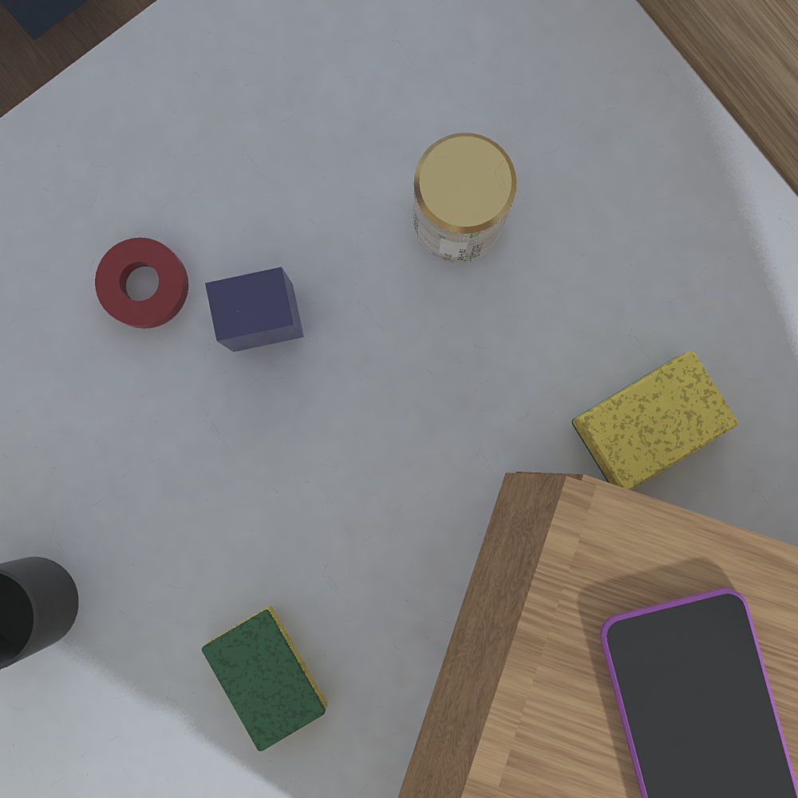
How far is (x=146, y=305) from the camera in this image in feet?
2.63

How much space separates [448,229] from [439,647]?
13.07 inches

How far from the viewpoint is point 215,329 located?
2.450 feet

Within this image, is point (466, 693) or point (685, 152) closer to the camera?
point (466, 693)

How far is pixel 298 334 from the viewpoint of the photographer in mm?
798

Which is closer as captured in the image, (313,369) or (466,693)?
(466,693)

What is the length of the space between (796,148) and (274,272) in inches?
17.93

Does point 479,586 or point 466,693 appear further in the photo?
point 479,586

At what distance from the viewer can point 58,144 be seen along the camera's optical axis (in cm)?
83.1

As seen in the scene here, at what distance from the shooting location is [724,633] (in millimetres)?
477

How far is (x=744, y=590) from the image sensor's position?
48.6cm

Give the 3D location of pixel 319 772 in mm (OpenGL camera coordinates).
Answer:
(-63, -297, -793)

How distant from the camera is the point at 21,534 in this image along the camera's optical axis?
809mm

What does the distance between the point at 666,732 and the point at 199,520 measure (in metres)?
0.45

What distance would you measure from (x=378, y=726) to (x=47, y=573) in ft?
0.94

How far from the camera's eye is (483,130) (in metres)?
0.83

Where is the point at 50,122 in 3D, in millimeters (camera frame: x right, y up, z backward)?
(-291, 231, -832)
